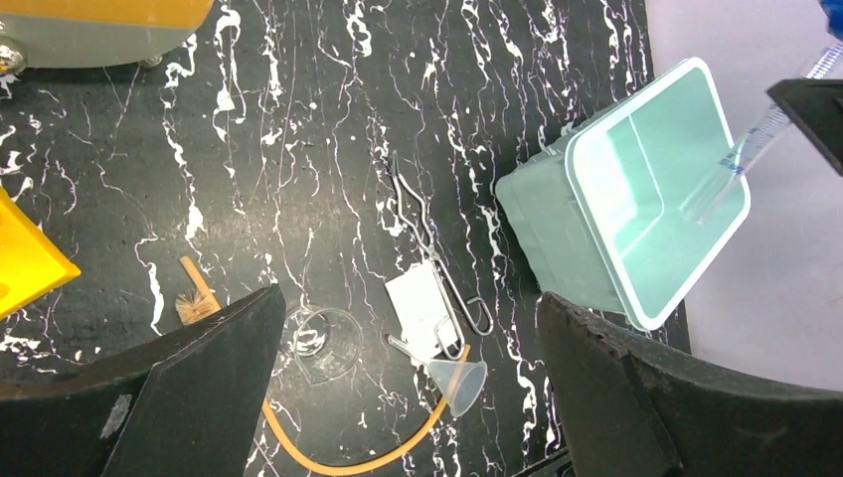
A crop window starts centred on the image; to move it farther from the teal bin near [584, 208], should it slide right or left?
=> Left.
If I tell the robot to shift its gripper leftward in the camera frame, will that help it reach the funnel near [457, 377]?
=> No.
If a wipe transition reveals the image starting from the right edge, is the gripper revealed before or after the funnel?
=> After.
